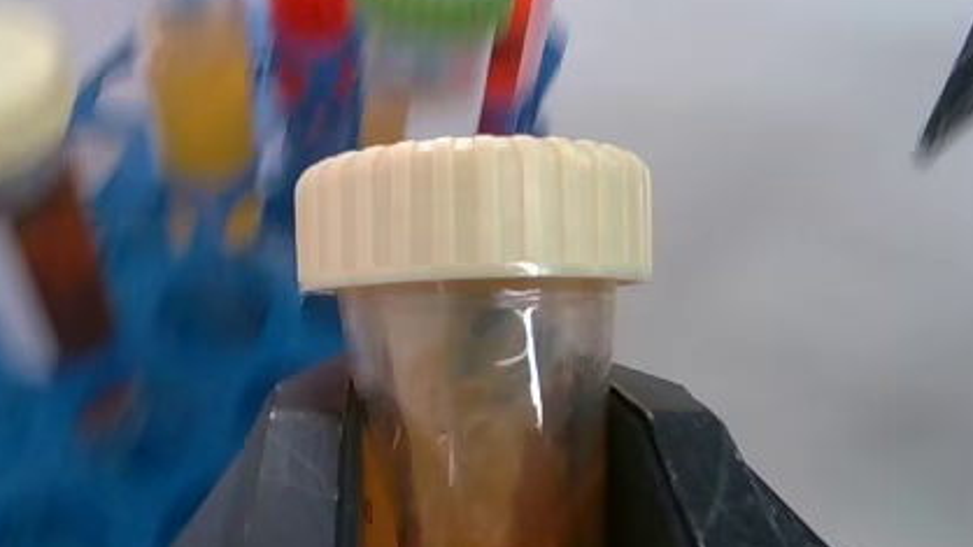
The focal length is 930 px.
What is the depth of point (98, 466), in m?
0.201
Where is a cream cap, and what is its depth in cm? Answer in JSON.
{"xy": [478, 208], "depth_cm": 7.5}
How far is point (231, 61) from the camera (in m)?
0.230
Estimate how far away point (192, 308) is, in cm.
22.8
